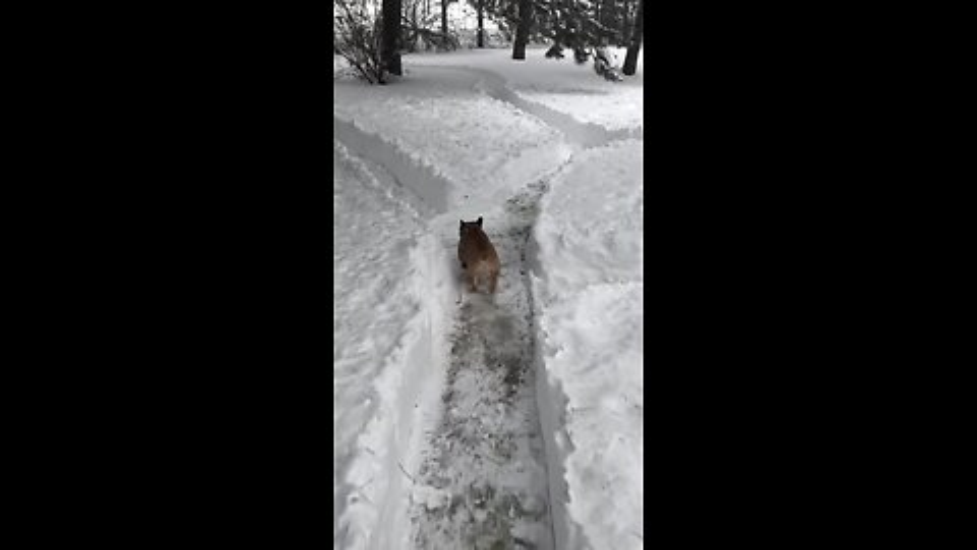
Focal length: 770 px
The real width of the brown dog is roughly 0.20 metres.
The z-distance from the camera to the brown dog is 4.46 metres.
